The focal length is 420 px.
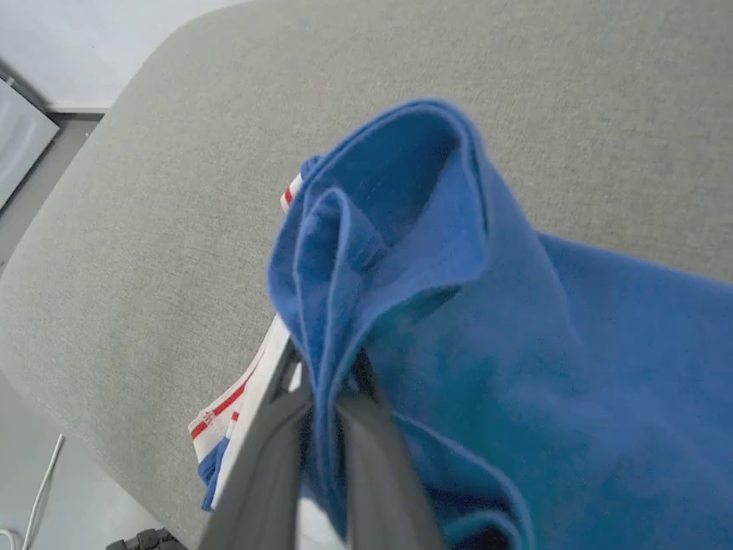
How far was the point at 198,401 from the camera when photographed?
0.246m

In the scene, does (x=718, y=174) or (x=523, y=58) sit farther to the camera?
(x=523, y=58)

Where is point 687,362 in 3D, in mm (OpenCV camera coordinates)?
(121, 33, 169)

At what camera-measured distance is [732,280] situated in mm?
178

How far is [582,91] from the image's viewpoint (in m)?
0.246

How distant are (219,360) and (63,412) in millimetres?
142

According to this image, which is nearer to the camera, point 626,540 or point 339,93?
point 626,540

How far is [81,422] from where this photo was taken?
27.1 centimetres

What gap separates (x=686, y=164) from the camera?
0.677ft

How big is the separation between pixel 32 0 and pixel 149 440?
112.9 cm

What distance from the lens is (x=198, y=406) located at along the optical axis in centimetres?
24.4

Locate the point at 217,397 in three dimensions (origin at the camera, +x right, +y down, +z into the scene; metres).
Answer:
(-0.088, 0.073, 0.242)

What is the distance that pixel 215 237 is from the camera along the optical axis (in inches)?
11.24

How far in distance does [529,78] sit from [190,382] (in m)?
0.278

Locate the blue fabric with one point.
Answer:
(378, 258)

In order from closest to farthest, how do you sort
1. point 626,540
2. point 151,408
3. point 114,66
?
point 626,540 → point 151,408 → point 114,66

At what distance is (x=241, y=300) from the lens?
25.8 centimetres

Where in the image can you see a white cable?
(7,538)

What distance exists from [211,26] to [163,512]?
0.492 meters
